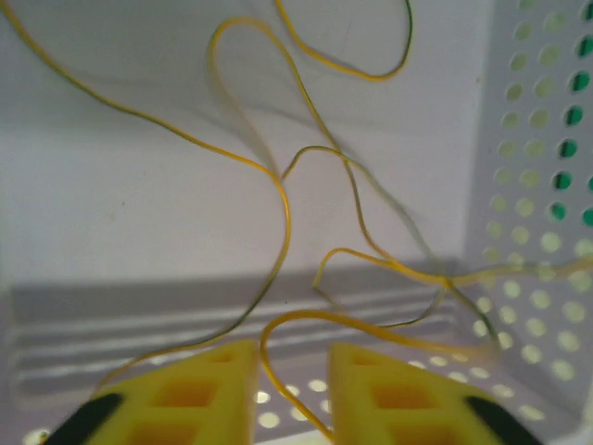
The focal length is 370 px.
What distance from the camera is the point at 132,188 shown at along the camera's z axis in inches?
6.04

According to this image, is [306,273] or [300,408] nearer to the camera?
[300,408]

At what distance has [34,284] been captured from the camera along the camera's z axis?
0.147 meters

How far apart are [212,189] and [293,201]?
3.9 cm

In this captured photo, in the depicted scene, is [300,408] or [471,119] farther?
[471,119]

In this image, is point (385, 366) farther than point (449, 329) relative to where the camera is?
No

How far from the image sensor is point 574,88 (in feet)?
0.534

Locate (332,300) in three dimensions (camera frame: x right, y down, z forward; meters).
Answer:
(0.023, 0.041, 0.198)

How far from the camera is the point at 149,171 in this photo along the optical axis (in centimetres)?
15.4

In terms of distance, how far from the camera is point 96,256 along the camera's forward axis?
6.04 inches

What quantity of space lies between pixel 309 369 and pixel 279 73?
0.148 meters

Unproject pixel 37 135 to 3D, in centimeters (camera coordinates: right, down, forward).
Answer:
(-9.7, -3.4, 13.8)

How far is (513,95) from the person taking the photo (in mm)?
187

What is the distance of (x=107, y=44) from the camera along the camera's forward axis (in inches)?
5.53

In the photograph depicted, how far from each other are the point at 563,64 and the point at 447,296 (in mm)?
134

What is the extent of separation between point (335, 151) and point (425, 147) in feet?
0.179

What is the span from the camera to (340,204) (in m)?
0.188
